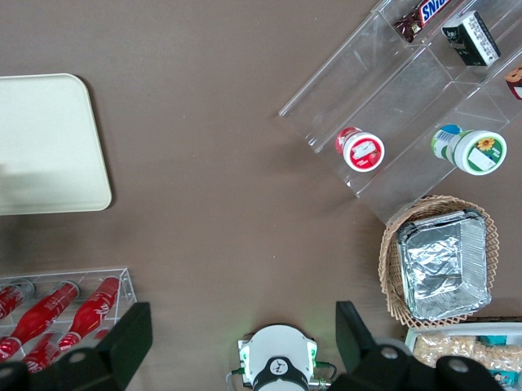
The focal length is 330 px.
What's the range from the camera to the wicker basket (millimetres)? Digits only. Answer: 657
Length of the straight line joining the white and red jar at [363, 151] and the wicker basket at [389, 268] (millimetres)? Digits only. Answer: 330
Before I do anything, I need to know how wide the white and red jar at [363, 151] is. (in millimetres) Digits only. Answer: 50
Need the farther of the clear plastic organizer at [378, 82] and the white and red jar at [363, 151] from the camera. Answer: clear plastic organizer
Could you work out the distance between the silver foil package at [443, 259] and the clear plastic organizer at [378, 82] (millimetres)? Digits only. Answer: 345
